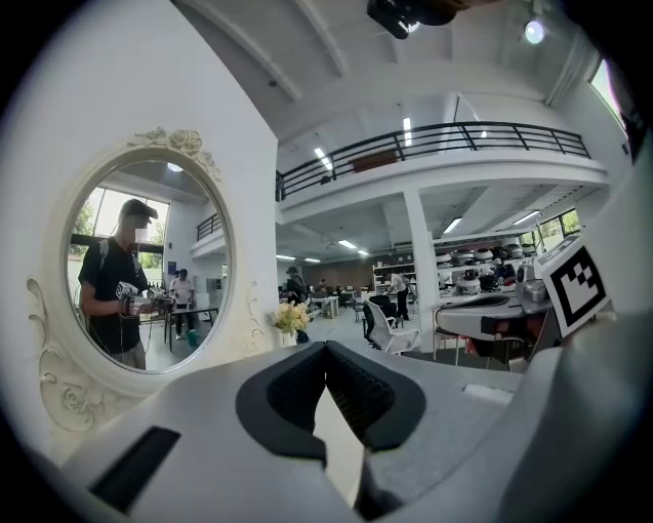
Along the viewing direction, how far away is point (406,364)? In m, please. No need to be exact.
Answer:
Roughly 0.07 meters.
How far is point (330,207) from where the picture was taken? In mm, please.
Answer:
Roughly 2581 millimeters.
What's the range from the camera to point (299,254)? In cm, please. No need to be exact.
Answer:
Roughly 472 centimeters.
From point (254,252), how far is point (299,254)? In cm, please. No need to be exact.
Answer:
Roughly 421 centimeters.
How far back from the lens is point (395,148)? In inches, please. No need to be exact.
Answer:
Roughly 92 inches.
